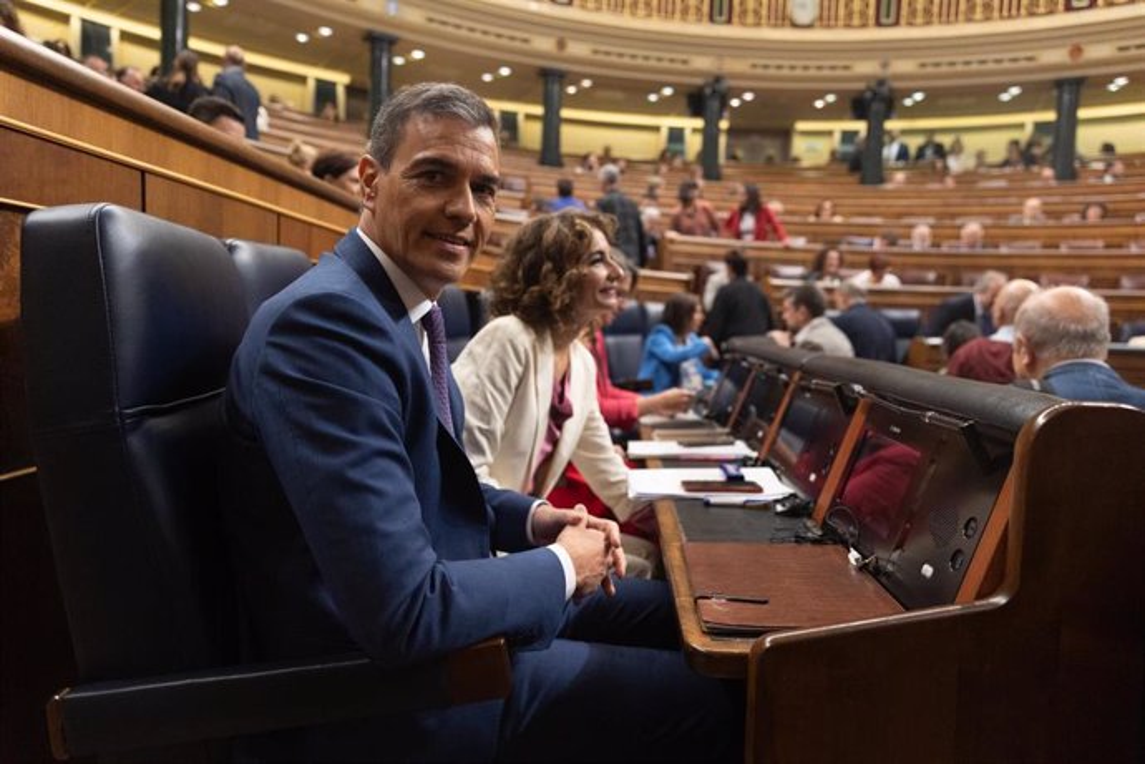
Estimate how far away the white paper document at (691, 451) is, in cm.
198.7
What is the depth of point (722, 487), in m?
1.540
